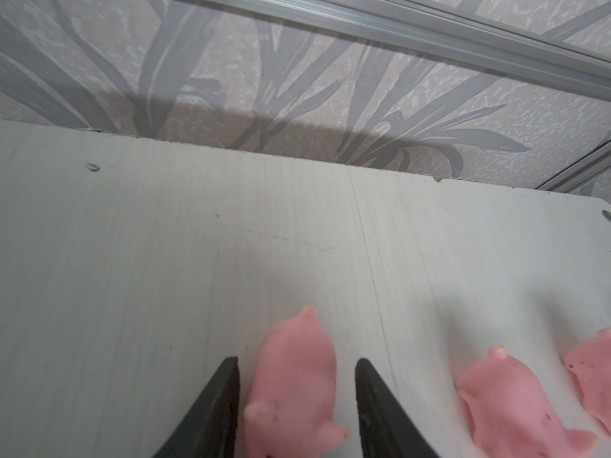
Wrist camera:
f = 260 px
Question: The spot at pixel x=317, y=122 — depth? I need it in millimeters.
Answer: 357 mm.

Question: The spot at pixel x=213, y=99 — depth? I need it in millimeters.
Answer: 303 mm.

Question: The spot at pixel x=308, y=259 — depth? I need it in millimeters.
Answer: 132 mm.

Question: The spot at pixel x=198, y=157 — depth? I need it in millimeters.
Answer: 142 mm.

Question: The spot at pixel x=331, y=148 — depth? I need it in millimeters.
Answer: 402 mm.

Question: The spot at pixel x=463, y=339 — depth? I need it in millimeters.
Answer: 135 mm.

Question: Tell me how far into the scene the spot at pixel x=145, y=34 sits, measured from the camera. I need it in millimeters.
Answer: 239 mm.

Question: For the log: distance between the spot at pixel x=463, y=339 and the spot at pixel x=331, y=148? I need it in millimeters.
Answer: 319 mm.

